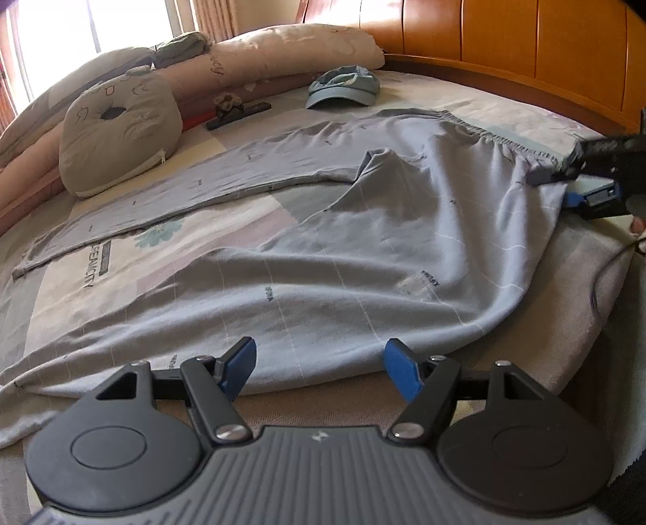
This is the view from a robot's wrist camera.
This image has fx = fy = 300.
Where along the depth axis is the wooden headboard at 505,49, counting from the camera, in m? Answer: 0.536m
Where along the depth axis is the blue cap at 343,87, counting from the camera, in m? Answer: 0.578m
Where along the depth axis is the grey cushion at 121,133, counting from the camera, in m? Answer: 0.474m
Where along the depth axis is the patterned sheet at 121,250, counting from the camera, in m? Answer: 0.312m
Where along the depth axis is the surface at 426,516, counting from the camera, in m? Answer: 0.036m
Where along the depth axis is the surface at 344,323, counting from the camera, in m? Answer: 0.195m
